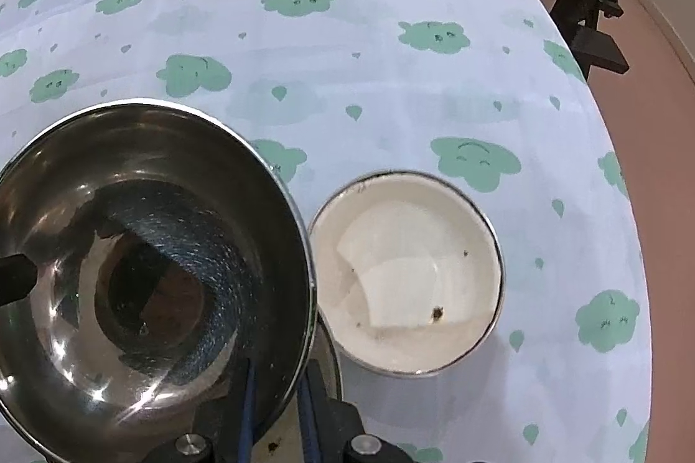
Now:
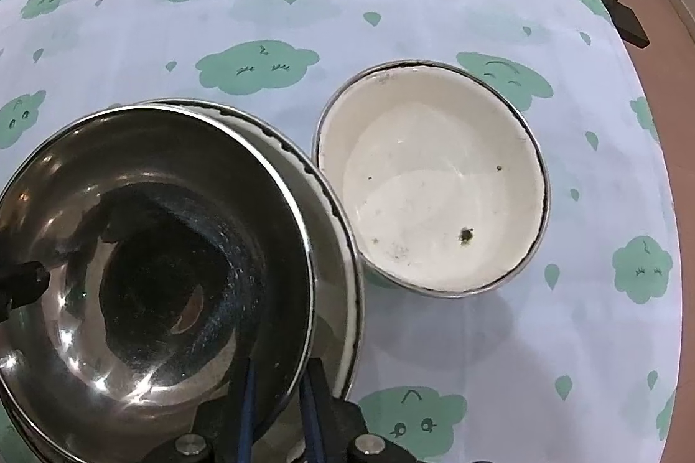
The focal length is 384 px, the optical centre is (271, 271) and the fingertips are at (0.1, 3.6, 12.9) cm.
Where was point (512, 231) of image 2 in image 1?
[476, 308]
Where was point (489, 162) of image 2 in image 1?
[458, 246]
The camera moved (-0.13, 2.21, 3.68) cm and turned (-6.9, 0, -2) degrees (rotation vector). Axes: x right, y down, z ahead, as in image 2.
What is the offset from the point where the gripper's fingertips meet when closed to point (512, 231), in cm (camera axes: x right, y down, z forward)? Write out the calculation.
Same point in image 1: (476, 308)
Lens distortion: too large to triangulate
Depth ≈ 15.8 cm
Right of the camera ≈ 11.7 cm
Down from the camera ≈ -2.0 cm
From the fingertips = (right, down, depth) - fingertips = (11.7, -2.0, 15.8) - (0.1, 3.6, 12.9) = (11.6, -5.6, 2.9) cm
Between the fingers? no
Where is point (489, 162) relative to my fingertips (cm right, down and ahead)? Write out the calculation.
Same point in image 1: (458, 246)
Lens distortion: too large to triangulate
Depth ≈ 17.3 cm
Right of the camera ≈ 11.6 cm
Down from the camera ≈ -5.8 cm
From the fingertips = (right, down, depth) - fingertips = (11.6, -5.8, 17.3) - (0.1, 3.6, 12.9) = (11.5, -9.4, 4.4) cm
Between the fingers? no
